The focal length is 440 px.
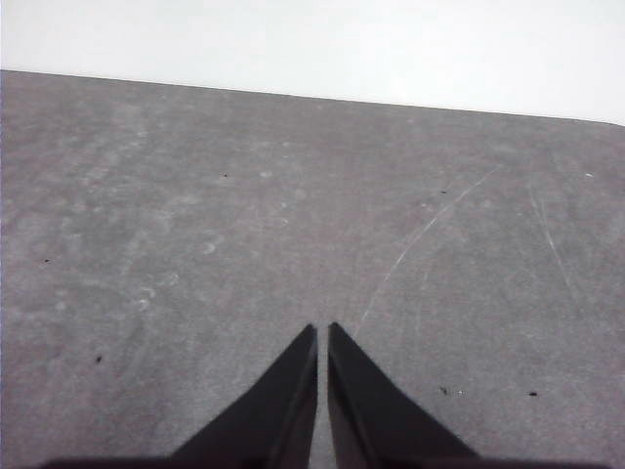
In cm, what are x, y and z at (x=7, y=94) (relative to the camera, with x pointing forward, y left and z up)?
(58.0, 41.3, 18.3)

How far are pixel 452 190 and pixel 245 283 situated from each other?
261 millimetres

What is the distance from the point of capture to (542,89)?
0.674 m

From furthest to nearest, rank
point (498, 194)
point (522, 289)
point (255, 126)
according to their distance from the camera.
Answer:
point (255, 126)
point (498, 194)
point (522, 289)

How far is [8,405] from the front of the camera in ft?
0.723

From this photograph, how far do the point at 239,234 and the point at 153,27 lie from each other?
44.5 cm

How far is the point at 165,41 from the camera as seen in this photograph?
2.146 ft

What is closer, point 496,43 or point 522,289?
point 522,289

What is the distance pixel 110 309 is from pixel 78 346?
1.27 inches

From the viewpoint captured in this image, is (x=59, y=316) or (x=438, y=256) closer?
(x=59, y=316)

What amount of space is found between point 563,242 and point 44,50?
2.435 feet

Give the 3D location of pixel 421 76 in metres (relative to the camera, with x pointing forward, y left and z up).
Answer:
(0.672, -0.154, 0.238)

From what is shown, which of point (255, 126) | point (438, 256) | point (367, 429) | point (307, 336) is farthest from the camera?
point (255, 126)

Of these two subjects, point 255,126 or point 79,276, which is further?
point 255,126

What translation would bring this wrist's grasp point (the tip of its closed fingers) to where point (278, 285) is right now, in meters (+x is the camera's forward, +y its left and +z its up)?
(0.193, 0.031, -0.008)

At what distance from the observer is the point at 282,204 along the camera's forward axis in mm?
411

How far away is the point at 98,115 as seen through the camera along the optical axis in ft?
1.800

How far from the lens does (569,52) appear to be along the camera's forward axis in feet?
2.105

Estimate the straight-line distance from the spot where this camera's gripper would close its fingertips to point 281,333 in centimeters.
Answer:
16.1

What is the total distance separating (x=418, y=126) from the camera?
0.626 metres

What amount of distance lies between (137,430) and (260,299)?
4.37 inches

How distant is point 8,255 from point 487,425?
1.092ft

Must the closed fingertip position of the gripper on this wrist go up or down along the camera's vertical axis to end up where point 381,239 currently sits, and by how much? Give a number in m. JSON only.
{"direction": "up", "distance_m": 0.024}

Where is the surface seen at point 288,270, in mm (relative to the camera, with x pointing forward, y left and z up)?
(332, 24, -28)

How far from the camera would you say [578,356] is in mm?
286

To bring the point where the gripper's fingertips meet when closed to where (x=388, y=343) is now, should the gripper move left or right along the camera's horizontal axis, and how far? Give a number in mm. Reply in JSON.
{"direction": "right", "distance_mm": 42}

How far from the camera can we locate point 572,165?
55.5cm
